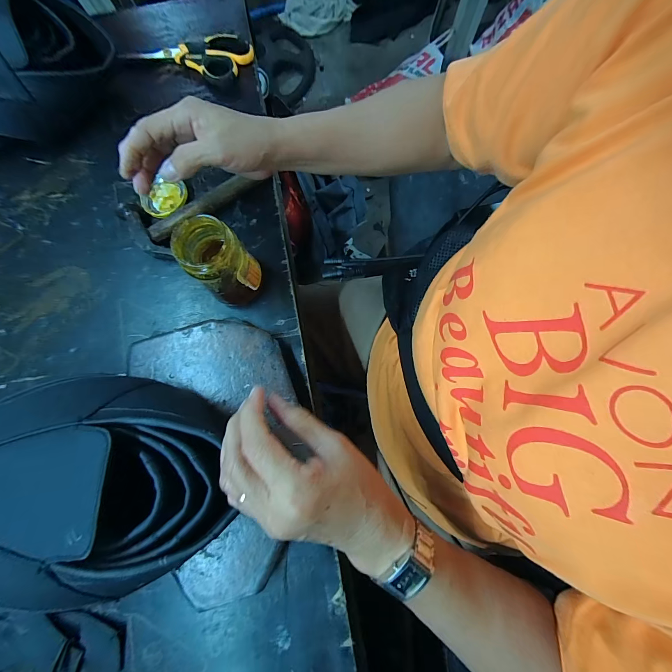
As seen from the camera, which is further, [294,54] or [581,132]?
[294,54]

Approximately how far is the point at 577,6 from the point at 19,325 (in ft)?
1.915

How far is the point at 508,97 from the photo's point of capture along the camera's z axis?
0.232m

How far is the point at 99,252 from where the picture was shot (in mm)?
392

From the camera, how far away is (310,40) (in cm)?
133.5

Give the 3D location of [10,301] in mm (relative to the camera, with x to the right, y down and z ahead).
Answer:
(-399, -43, 381)

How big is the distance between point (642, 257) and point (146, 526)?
34.2 cm

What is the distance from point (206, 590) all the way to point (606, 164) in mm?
433

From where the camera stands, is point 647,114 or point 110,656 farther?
point 110,656

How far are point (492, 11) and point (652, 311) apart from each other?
174.3 centimetres

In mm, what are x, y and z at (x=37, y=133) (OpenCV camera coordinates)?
(-372, -252, 388)

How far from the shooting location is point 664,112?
5.38 inches

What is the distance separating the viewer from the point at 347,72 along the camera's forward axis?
1322 millimetres

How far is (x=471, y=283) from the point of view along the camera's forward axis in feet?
0.771

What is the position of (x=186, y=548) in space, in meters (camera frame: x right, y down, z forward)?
(-0.104, 0.148, 0.217)

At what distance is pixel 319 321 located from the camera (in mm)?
481

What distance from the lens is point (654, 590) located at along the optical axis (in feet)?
0.480

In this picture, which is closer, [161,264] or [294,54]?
[161,264]

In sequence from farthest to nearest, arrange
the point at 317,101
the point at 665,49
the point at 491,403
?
the point at 317,101 → the point at 491,403 → the point at 665,49

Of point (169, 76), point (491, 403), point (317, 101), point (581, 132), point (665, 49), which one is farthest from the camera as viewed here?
point (317, 101)

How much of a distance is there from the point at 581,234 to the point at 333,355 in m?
0.341

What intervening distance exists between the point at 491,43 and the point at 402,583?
57.03 inches

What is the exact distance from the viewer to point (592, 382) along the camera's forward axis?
16.0 cm
